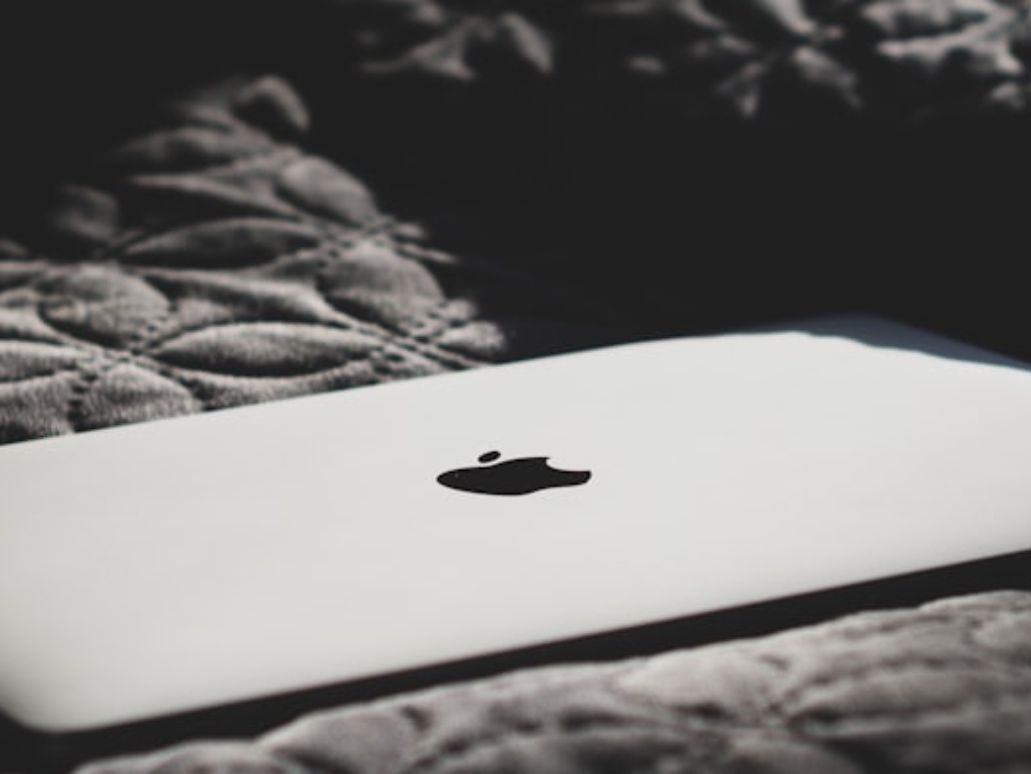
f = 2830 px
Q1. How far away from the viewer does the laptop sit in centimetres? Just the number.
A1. 57.6

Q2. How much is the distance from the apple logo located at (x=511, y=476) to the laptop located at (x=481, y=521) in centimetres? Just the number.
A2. 3.7

